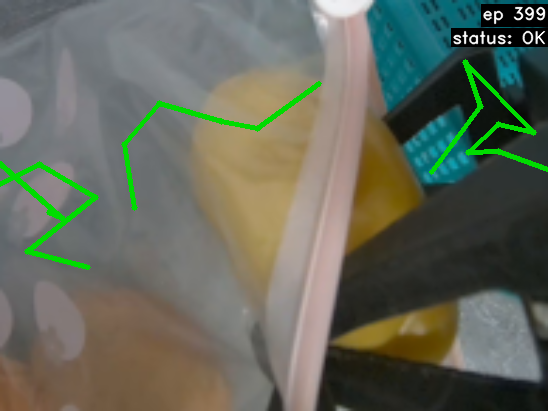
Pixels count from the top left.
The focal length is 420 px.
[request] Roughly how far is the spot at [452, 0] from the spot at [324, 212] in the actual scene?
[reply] Measured in 3D, the distance from the spot at [452, 0] to the spot at [324, 212] is 30.5 cm.
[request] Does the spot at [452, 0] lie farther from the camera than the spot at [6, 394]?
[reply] yes
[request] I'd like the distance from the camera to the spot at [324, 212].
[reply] The distance between the lens and the spot at [324, 212] is 8.7 cm.
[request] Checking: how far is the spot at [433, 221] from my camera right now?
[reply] In this image, the depth of the spot at [433, 221] is roughly 7.2 cm.
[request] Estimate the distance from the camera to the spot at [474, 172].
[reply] From the viewpoint of this photo, the spot at [474, 172] is 7.2 cm away.
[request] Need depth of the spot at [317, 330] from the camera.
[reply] From where the picture was taken, the spot at [317, 330] is about 8.4 cm away.
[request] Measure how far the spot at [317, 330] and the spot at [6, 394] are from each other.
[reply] A string stretched from the spot at [317, 330] to the spot at [6, 394] would measure 18.3 cm.
